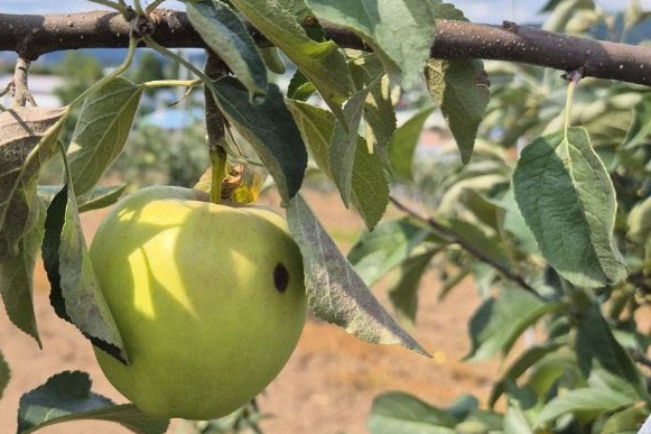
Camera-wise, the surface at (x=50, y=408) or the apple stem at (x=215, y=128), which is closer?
the apple stem at (x=215, y=128)
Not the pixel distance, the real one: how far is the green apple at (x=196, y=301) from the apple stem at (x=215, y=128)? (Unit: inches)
2.5 inches
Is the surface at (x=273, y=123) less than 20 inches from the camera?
yes
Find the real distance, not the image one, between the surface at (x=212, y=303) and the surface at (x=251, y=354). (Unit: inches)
1.0 inches
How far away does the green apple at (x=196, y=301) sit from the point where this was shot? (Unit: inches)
18.0 inches
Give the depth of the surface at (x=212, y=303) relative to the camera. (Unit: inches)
18.1 inches
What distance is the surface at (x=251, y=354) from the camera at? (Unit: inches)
18.6 inches
